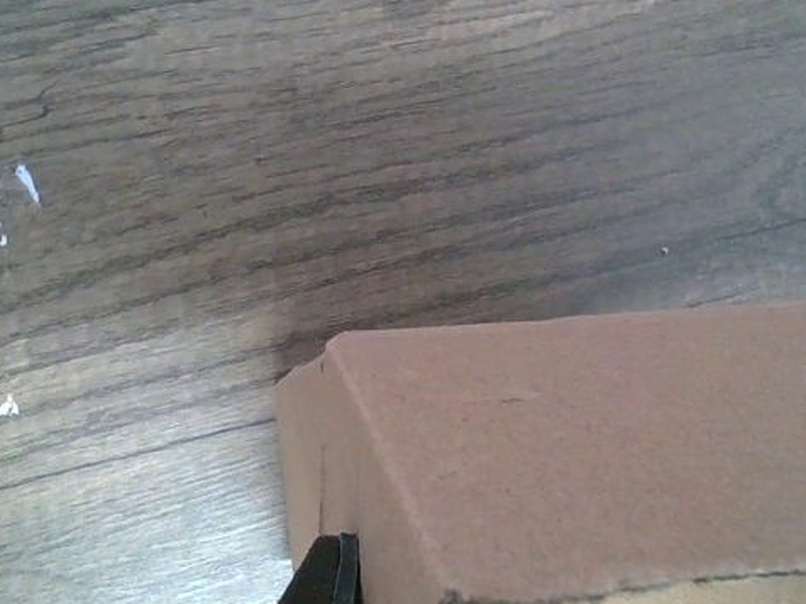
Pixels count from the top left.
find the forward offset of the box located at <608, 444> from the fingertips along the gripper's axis 0.6 centimeters
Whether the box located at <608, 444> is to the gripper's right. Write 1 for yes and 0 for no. 1
